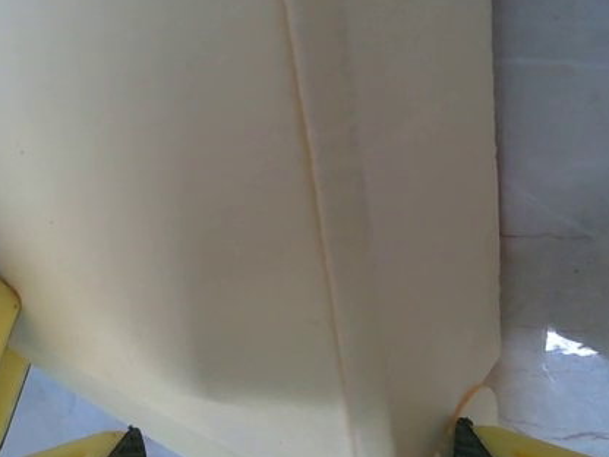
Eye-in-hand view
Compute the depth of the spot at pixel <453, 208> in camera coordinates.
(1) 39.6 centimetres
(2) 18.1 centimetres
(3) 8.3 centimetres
(3)
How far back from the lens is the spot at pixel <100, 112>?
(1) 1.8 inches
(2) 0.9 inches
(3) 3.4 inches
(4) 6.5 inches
(3)
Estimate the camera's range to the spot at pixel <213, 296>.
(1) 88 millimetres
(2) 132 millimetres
(1)
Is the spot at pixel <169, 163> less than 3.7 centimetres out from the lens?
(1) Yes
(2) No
(2)
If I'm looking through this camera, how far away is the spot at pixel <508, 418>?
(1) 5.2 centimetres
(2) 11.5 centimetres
(2)
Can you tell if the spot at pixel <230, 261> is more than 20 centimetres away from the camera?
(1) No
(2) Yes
(1)
